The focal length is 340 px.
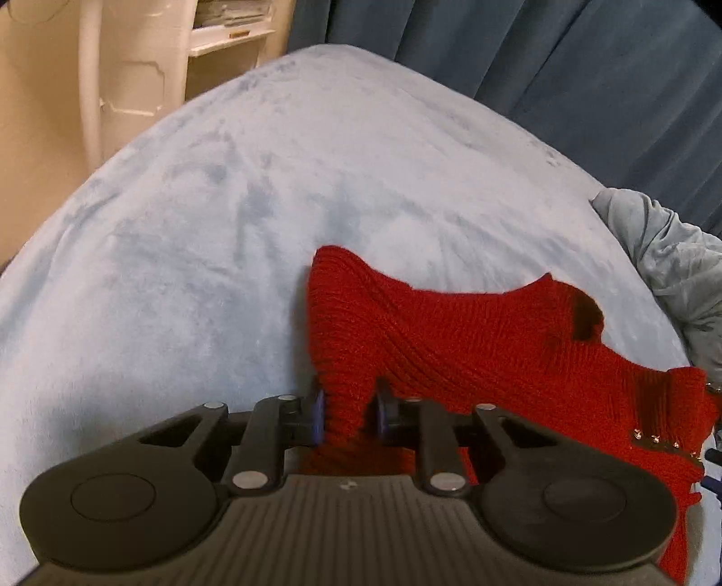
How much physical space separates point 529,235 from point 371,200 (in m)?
0.234

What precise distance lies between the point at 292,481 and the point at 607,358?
279 mm

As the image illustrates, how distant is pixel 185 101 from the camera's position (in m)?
0.589

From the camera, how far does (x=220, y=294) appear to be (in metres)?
0.188

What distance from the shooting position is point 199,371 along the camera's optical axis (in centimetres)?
15.6

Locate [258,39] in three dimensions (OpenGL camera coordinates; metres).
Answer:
(-0.270, 0.769, -0.735)

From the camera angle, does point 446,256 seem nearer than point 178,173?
No

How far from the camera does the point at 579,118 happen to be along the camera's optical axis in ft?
2.569

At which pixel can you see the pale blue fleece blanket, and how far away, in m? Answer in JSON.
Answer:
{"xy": [217, 235], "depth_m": 0.213}

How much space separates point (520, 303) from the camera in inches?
8.98

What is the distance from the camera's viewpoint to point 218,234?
0.215m

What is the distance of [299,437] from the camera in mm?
96

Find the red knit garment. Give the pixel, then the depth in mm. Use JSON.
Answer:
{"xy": [451, 343], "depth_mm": 189}

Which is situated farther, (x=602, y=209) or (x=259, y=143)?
(x=602, y=209)

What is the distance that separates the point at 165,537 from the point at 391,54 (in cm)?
109.6

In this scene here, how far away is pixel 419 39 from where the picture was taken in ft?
2.451

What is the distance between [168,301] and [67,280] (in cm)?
7.6

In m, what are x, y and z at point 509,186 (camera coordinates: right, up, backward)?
(0.259, 0.186, -0.477)

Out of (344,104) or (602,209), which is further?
(602,209)
